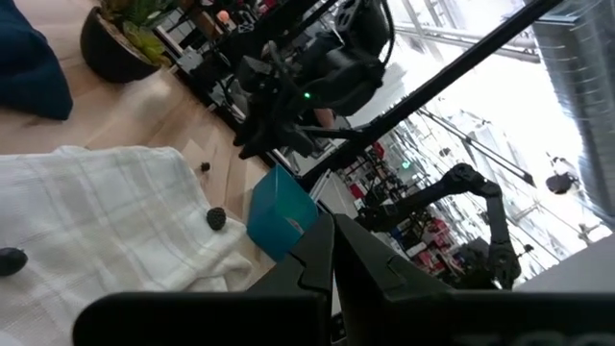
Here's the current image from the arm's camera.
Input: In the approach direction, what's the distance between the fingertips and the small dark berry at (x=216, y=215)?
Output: 235 mm
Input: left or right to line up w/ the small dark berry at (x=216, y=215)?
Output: Left
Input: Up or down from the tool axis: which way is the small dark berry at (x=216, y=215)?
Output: Down
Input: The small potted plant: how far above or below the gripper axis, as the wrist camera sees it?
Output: 75 mm up
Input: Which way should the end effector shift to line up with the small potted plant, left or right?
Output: Left
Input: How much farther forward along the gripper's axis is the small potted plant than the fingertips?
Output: 338 mm
